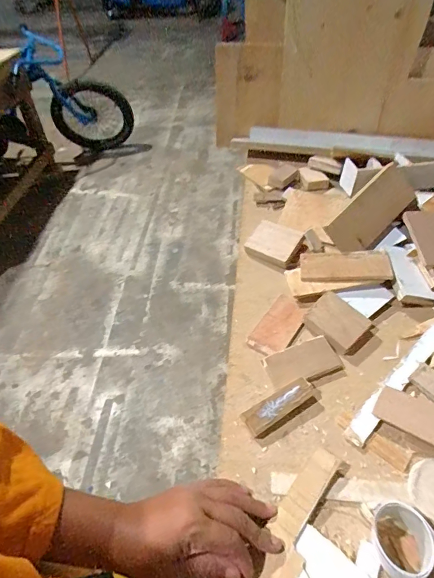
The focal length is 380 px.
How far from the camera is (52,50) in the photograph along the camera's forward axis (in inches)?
63.18

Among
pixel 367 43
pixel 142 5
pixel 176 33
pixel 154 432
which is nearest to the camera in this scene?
pixel 367 43

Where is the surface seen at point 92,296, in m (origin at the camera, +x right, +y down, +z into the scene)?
(-0.569, 0.032, 1.744)

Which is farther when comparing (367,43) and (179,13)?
(179,13)

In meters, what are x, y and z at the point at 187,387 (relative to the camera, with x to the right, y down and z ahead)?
(-0.107, 0.357, 1.374)

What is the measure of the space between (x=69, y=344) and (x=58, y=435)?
1.233ft

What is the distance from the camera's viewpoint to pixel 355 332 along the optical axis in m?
0.499

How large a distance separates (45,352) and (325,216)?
4.319 feet

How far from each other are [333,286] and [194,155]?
1.962 m

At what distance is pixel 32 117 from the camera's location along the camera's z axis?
82.40 inches

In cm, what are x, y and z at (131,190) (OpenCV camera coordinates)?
(-49.6, -57.4, 221.0)

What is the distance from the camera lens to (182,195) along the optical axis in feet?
6.913

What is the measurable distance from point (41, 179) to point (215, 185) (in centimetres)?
118.3

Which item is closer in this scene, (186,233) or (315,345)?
(315,345)

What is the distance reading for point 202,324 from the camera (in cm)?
156.2

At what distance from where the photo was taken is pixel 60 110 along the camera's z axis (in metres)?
2.211

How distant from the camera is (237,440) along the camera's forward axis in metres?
0.434

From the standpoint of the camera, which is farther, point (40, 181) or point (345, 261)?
point (40, 181)

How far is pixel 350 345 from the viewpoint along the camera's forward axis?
49.0 centimetres

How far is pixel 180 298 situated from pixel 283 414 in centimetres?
126.3

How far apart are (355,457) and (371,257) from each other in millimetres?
284

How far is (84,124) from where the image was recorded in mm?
2321

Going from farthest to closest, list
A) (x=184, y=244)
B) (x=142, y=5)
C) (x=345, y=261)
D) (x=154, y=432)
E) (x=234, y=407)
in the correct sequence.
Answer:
(x=142, y=5)
(x=184, y=244)
(x=154, y=432)
(x=345, y=261)
(x=234, y=407)
